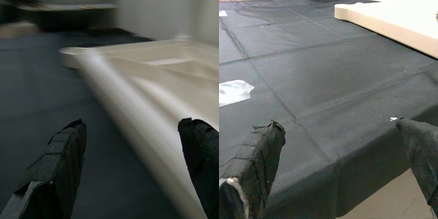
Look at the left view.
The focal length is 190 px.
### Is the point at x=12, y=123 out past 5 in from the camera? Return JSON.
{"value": true}

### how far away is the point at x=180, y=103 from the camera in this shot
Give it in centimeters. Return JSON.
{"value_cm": 27.3}

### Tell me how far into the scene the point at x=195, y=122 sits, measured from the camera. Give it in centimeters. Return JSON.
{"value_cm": 8.9}

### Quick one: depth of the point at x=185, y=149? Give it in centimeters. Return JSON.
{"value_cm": 9.1}

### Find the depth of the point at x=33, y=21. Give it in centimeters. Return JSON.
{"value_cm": 83.5}

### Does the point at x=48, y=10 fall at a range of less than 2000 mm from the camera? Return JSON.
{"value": true}

